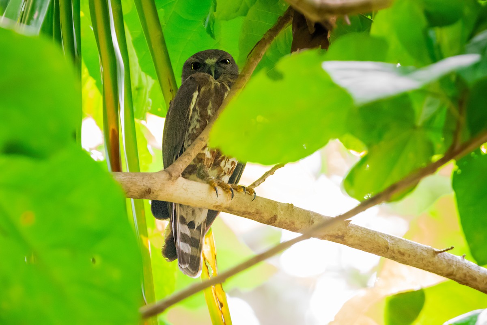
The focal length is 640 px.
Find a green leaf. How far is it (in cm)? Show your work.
Location: (390, 76)
Endpoints: (336, 82), (479, 58)
Size in pixels = √((479 - 336)² + (82 - 58)²) = 145 px
True size ≈ 17.0 cm
Depth = focal length × true size / size in pixels = 640 × 17.0 / 145 = 75.0 cm
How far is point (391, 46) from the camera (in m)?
0.84
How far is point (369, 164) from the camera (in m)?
0.88
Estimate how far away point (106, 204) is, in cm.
76.2
